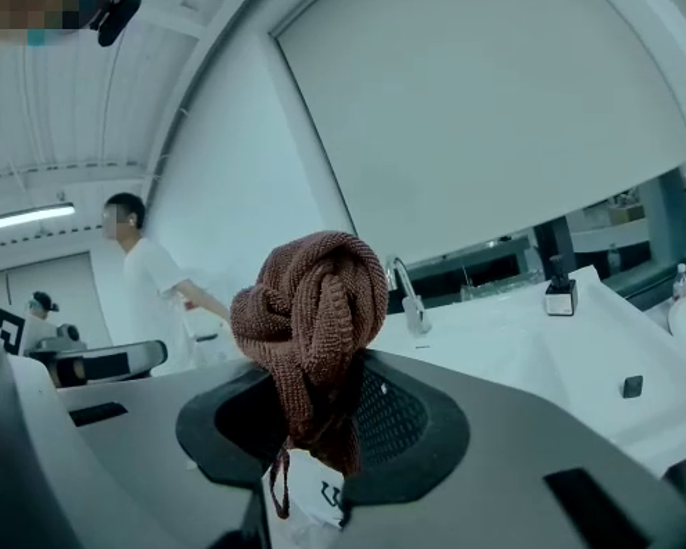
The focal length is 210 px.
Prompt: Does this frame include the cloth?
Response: Yes.

